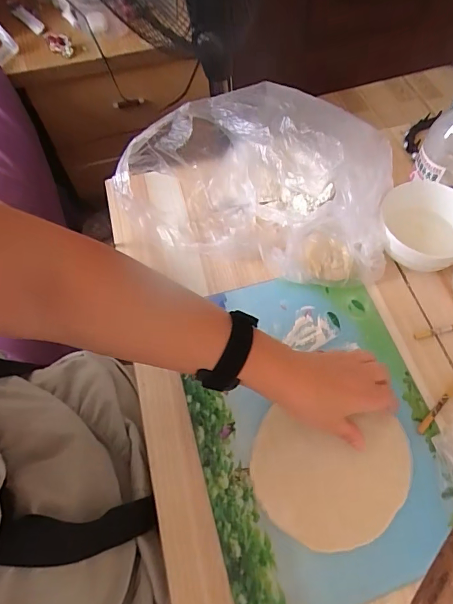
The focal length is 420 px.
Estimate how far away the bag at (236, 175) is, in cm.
53.5
